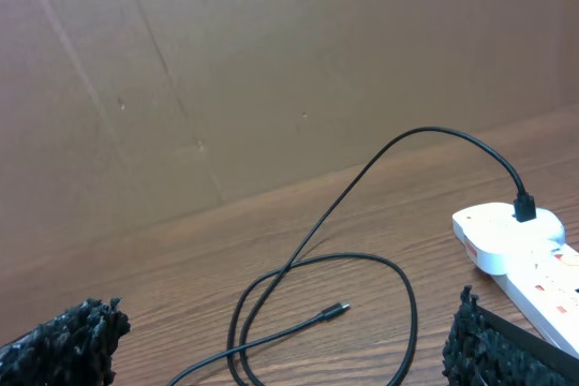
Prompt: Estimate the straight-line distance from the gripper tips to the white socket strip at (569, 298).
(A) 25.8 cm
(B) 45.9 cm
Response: (A) 25.8 cm

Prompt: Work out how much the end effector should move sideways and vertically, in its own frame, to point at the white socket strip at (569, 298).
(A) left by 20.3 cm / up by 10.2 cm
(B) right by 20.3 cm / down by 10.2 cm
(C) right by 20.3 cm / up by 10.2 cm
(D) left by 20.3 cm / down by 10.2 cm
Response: (B) right by 20.3 cm / down by 10.2 cm

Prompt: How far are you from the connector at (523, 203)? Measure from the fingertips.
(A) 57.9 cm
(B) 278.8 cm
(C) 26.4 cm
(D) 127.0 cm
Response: (C) 26.4 cm

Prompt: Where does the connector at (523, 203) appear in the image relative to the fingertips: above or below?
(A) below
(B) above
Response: (B) above

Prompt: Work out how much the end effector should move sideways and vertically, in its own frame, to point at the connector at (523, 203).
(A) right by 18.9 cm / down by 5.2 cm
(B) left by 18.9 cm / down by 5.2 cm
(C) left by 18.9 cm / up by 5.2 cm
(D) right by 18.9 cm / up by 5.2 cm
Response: (A) right by 18.9 cm / down by 5.2 cm

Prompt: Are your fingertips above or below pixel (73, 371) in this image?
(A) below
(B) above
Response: (B) above

